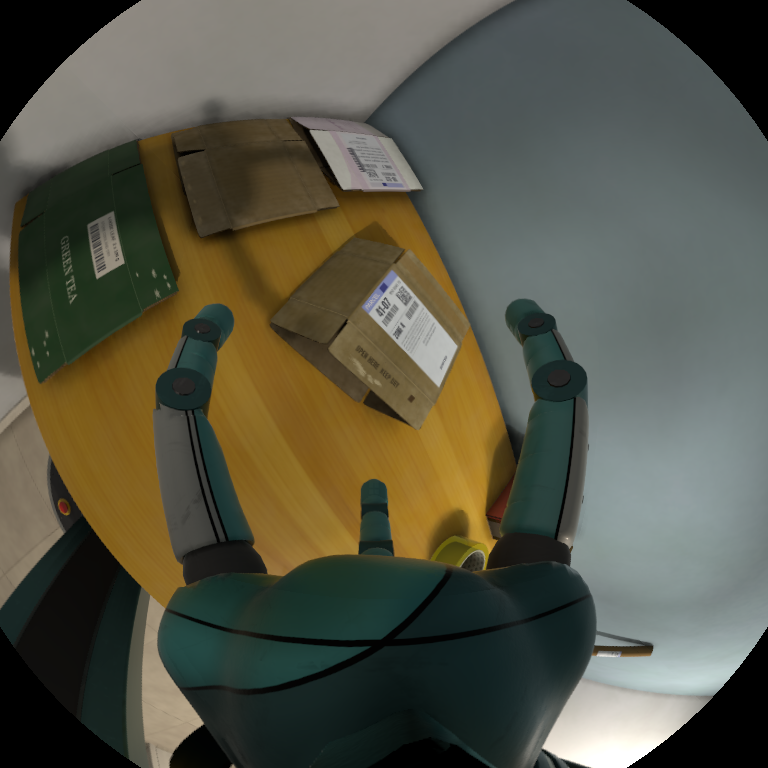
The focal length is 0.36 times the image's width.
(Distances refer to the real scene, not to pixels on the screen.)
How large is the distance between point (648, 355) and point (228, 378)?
1.745ft

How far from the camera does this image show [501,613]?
0.024 metres

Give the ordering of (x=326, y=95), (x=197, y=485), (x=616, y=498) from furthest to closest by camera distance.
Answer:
(x=616, y=498) → (x=326, y=95) → (x=197, y=485)

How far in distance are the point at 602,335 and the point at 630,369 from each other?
0.071 m

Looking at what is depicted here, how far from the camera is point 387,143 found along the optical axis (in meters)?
0.353

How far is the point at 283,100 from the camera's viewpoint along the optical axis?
238 mm

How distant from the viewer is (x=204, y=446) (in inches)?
2.22

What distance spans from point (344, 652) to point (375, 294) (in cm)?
28.3

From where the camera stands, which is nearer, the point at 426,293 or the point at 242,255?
the point at 242,255

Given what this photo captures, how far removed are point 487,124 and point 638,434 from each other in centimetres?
54.5

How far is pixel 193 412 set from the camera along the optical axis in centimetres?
6.2

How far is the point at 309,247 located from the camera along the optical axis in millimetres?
294

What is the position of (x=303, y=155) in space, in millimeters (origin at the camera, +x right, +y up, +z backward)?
(-111, 316, -274)

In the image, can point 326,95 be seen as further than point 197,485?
Yes

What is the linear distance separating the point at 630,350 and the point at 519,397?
0.230 meters

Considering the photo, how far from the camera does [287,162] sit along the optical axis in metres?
0.261

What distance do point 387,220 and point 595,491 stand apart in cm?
64.3

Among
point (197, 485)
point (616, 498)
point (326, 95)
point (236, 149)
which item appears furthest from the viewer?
point (616, 498)

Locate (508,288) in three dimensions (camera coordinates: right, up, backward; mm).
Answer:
(200, 154, -392)

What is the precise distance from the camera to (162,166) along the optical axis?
175mm

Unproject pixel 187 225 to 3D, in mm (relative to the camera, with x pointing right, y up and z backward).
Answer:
(-212, 171, -206)

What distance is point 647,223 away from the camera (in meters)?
0.185

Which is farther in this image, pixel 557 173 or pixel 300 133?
pixel 300 133
